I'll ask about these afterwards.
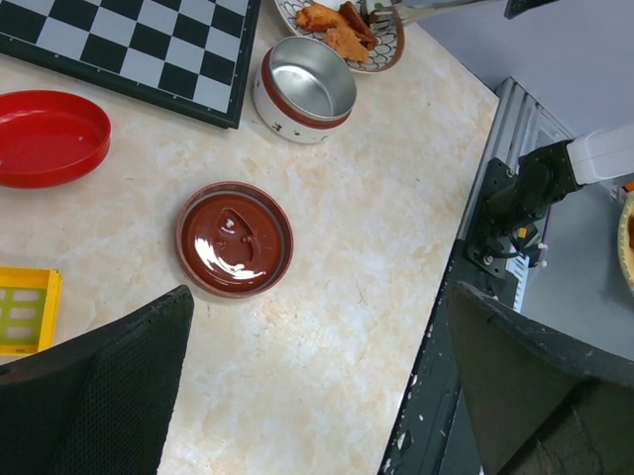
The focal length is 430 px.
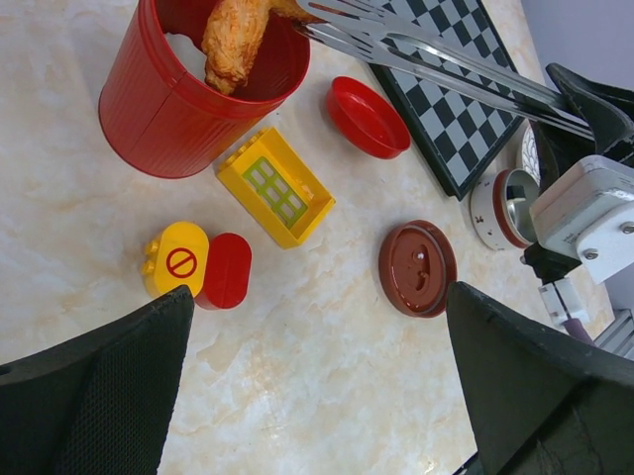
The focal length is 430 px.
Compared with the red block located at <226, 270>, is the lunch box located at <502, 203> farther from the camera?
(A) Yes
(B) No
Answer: (A)
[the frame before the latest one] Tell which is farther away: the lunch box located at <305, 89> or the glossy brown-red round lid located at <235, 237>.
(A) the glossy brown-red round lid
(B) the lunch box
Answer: (B)
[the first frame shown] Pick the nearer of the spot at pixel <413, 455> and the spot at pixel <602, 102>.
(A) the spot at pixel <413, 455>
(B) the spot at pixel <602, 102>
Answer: (A)
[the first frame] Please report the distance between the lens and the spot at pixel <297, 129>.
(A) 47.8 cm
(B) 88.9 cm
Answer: (A)
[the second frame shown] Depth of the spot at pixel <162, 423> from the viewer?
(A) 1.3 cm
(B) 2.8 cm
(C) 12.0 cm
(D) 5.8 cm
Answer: (C)
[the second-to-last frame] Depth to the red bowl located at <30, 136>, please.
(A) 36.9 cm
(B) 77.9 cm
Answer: (A)
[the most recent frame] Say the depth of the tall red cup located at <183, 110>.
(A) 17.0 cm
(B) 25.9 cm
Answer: (B)
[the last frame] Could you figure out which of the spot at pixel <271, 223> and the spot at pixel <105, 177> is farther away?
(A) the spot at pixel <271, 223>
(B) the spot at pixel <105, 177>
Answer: (A)
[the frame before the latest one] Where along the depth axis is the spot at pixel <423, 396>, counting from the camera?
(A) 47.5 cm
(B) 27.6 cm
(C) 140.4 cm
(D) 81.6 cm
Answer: (A)
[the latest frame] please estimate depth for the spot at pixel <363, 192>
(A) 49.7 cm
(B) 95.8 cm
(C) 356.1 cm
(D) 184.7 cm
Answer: (A)
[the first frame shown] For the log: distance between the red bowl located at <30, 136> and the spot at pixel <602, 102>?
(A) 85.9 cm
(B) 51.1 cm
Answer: (A)
